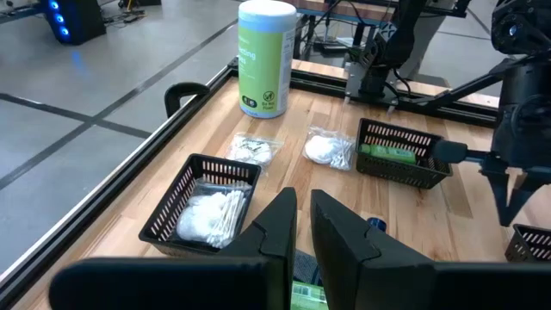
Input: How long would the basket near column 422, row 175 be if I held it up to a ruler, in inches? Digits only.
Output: 6.3
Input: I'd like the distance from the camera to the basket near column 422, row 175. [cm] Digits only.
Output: 46.0
